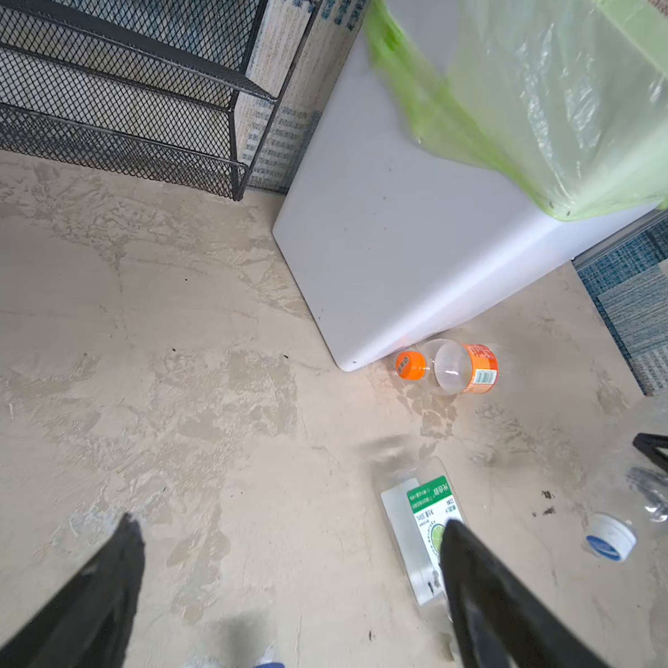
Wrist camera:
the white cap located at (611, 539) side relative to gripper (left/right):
Right.
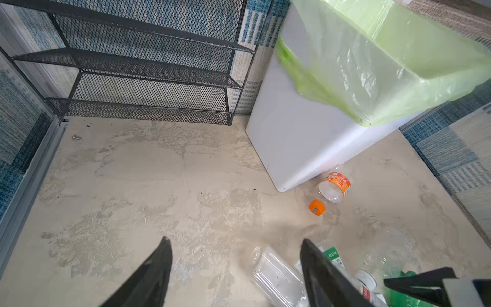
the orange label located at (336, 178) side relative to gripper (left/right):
Right.
